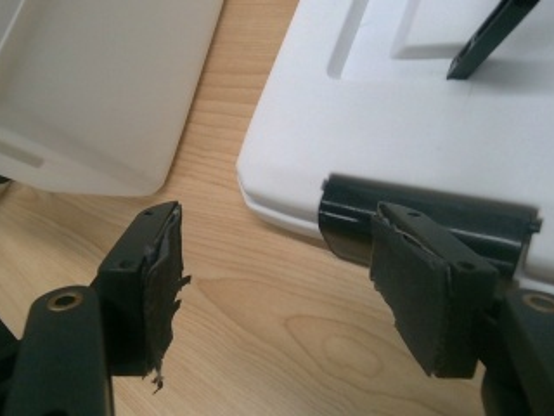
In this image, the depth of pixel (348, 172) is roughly 6.0 inches.
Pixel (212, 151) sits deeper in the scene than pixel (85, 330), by 7.0 inches.
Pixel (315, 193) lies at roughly 6.1 inches from the camera.
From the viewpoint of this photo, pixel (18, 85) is 6.0 inches away.
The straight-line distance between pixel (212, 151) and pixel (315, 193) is 4.0 inches.
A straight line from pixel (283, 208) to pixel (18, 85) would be 5.0 inches long.
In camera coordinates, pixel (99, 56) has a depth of 7.3 inches.
